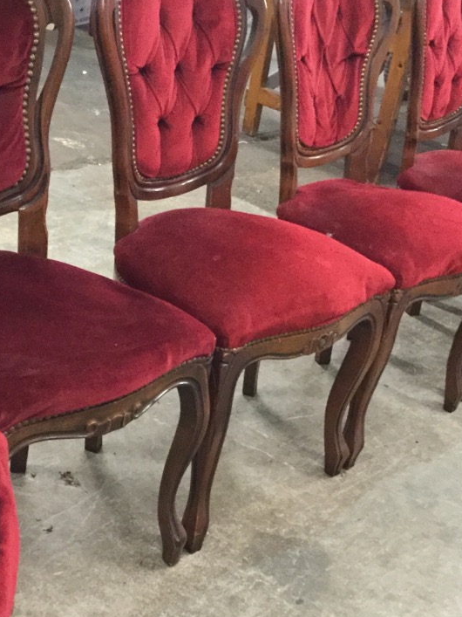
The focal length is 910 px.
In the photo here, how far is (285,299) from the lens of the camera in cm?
160

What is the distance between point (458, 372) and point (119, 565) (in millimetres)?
1065

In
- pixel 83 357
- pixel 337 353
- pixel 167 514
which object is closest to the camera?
pixel 83 357

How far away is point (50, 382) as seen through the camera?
1.24 m

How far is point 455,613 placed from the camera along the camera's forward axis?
5.40ft

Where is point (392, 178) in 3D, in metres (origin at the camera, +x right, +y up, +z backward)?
(0.68, 0.54, -3.97)

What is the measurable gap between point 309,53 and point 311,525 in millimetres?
1030

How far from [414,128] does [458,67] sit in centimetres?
24

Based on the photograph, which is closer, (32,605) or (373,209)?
(32,605)

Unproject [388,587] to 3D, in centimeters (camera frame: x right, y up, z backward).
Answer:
(30, -52, -168)

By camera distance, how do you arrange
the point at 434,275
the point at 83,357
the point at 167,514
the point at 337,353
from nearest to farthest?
the point at 83,357
the point at 167,514
the point at 434,275
the point at 337,353

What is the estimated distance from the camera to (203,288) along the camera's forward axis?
1570 mm

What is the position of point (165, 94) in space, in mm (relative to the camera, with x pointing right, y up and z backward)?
(-128, 407, -1788)

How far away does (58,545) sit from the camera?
163 centimetres

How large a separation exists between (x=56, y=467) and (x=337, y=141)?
1.02 m

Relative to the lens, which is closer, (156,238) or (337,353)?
(156,238)

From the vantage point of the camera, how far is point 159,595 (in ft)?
5.12

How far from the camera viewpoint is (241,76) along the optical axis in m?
1.91

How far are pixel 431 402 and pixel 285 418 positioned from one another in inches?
16.7

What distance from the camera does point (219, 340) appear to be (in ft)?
4.99

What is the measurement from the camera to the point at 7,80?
1555 millimetres

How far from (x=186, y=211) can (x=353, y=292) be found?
37cm

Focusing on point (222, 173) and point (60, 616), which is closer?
point (60, 616)
